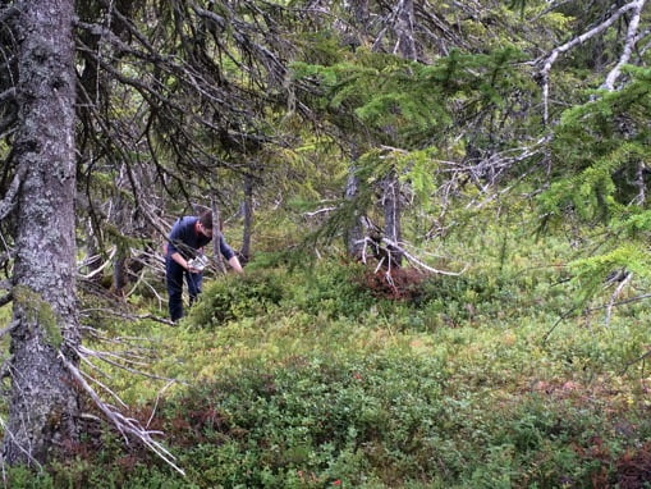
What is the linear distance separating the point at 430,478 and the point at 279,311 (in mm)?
5830

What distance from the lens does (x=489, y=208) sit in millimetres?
4080

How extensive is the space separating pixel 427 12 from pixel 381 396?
4.74 meters

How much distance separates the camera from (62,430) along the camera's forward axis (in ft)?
18.2

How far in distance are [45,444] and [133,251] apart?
2.58 meters

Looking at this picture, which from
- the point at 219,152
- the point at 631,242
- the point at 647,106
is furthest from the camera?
the point at 219,152

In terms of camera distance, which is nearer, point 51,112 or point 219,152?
point 51,112

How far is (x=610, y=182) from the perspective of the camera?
308cm

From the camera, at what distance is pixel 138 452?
5935mm

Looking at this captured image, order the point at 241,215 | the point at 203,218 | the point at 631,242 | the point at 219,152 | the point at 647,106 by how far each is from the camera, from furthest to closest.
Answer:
the point at 241,215, the point at 203,218, the point at 219,152, the point at 647,106, the point at 631,242

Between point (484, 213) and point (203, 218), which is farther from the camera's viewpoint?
point (203, 218)

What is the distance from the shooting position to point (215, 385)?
7480 mm

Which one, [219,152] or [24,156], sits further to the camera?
[219,152]

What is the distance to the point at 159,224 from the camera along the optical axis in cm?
682

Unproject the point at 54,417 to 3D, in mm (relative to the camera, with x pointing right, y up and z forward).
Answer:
(-2398, -1532, 5424)

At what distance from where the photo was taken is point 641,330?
9116mm

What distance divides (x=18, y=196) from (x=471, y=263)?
378 inches

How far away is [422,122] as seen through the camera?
388 centimetres

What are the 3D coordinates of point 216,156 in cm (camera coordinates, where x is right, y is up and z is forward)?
(-128, 103, 727)

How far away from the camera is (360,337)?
9.55m

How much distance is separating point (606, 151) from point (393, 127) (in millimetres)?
3278

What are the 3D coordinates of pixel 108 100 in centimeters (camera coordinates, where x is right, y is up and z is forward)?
(-236, 156, 667)

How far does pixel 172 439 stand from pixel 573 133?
479cm
